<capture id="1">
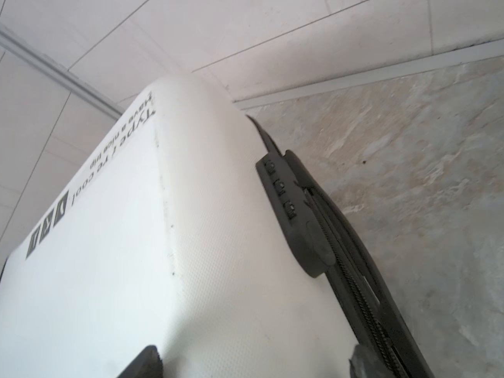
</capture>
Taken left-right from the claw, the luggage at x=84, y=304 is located 4 in to the left.
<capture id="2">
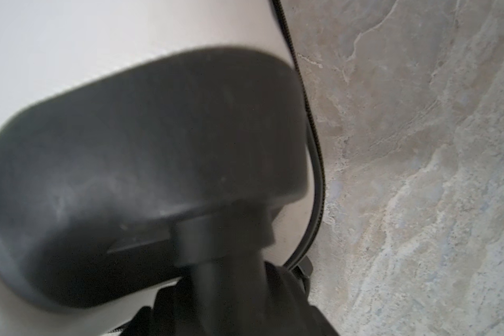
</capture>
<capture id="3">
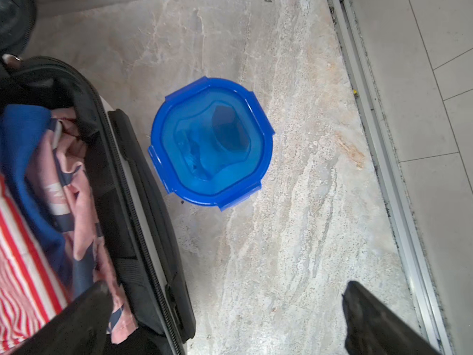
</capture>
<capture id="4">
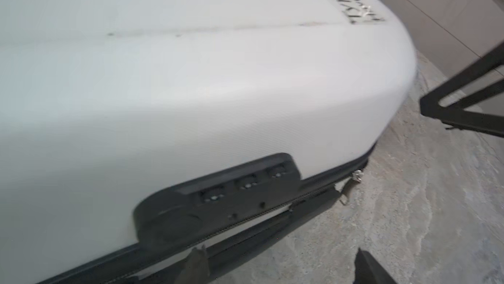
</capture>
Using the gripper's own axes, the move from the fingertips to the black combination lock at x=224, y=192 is 1 in to the left, 0 in up and 1 in forward.
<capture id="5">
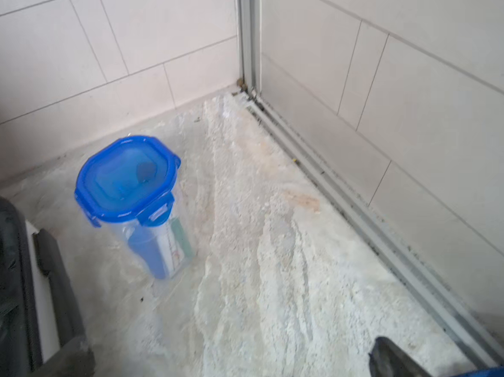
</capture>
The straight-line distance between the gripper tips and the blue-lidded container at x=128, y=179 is 7 in.
